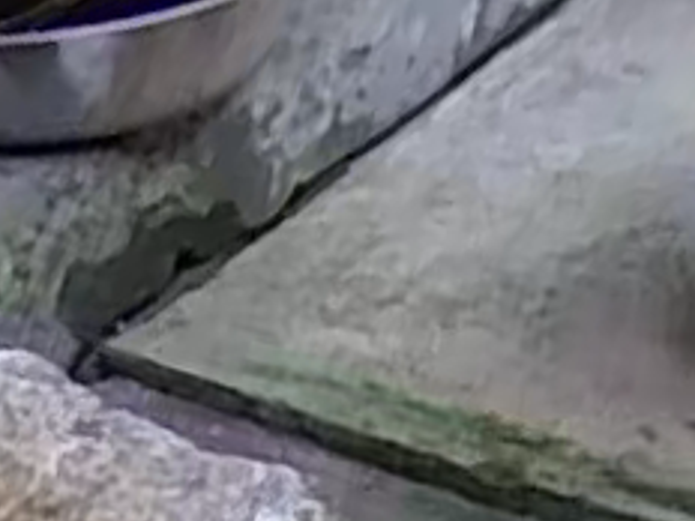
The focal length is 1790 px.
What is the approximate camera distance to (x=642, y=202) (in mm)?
1326

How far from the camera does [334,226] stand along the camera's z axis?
4.561ft

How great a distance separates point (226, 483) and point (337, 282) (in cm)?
53.6

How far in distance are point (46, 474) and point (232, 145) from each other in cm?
56.7

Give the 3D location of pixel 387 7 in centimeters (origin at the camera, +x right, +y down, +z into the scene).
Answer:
(3.2, -19.9, 140.4)

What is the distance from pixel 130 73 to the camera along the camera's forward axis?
121.7 cm

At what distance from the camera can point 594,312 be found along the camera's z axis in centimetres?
128.2

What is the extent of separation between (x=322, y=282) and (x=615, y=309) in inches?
8.72

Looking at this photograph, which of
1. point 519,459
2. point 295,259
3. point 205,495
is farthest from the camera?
point 295,259

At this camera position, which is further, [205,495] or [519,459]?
[519,459]

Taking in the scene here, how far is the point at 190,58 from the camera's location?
1270mm

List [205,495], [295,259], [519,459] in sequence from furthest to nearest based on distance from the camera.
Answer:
[295,259] > [519,459] > [205,495]

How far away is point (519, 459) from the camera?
3.716ft

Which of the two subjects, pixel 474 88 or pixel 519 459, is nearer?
pixel 519 459

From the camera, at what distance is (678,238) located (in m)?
1.306

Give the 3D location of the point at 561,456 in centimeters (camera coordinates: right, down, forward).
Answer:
(13.5, 12.4, 113.3)

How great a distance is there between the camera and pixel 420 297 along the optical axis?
4.332ft

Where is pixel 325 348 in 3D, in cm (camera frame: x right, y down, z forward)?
(-1.5, 6.2, 126.6)

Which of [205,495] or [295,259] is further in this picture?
[295,259]

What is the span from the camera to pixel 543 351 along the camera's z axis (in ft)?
4.240

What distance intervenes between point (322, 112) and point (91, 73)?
0.255 meters

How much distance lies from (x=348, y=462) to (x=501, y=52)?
1.626 feet

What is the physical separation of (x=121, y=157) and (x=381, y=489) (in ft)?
0.965
